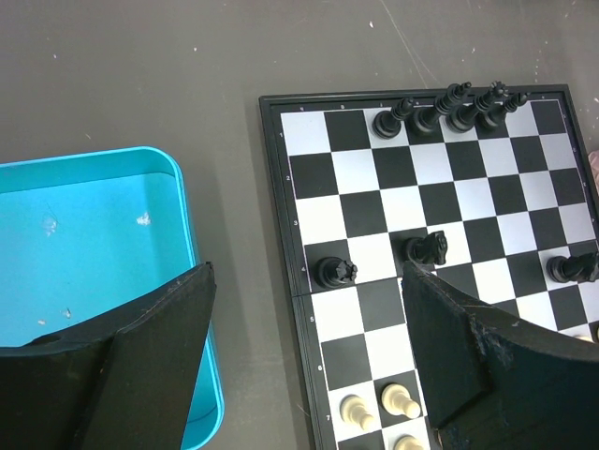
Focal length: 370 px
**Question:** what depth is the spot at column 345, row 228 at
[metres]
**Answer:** It's 0.287 metres away.

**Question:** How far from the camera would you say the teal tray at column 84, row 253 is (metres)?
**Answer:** 0.259 metres.

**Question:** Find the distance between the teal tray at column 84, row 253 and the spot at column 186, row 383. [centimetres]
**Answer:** The distance is about 18.9 centimetres.

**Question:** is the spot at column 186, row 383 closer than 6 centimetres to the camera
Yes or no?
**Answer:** no

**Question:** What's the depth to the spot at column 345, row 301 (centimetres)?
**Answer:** That's 27.8 centimetres.

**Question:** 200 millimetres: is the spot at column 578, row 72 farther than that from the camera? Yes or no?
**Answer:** yes

